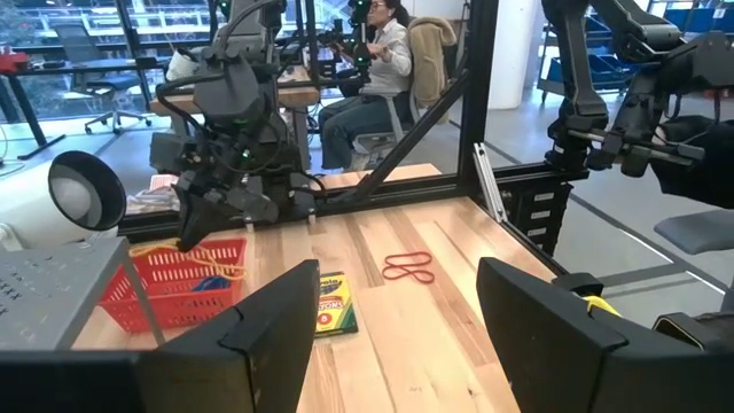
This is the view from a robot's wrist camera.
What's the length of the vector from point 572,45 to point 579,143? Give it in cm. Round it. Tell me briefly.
Measured in 3D, the distance from point 572,45 to point 579,143 is 19 cm.

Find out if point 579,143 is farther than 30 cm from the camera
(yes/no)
Yes.

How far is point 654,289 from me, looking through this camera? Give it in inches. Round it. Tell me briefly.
Relative to the camera, point 654,289 sits at a depth of 67 in.

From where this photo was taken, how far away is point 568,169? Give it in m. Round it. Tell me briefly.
Along the camera's viewing axis, point 568,169 is 0.77 m out.

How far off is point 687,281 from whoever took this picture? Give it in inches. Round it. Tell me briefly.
From the viewpoint of this photo, point 687,281 is 69 in away.

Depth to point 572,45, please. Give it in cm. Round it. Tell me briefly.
Point 572,45 appears at a camera distance of 66 cm.

